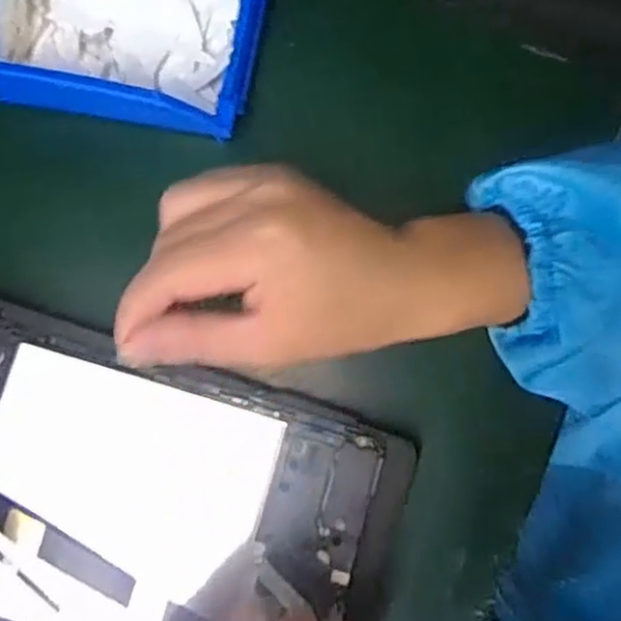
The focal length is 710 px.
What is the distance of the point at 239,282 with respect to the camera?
258mm

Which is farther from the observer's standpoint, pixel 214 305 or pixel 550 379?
pixel 550 379

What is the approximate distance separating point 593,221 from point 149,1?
0.237 metres

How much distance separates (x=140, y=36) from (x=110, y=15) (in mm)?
17

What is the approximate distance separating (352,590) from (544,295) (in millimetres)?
152

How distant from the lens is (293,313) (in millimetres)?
279

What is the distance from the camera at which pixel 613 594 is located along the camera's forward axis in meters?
0.338

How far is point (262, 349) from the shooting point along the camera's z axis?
0.283 meters

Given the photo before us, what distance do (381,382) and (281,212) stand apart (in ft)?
0.435

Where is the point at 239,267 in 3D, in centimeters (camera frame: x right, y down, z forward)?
(-2.6, -1.6, 25.6)

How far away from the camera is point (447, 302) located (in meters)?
0.304

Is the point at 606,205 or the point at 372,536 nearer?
the point at 606,205

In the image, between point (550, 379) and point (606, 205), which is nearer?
point (606, 205)

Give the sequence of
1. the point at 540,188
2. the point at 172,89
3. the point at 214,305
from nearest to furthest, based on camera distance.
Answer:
1. the point at 214,305
2. the point at 540,188
3. the point at 172,89

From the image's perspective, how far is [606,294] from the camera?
290 mm

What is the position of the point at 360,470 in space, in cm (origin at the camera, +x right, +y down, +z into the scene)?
(2.2, 7.0, 33.1)

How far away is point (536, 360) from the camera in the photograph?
0.323 m

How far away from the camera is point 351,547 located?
330 millimetres

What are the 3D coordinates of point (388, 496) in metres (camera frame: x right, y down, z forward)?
(0.035, 0.083, 0.337)

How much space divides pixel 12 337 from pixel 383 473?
0.186 metres

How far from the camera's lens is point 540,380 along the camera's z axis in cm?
33.1

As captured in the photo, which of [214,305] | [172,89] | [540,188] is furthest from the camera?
[172,89]

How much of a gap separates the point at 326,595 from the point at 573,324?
0.156 m
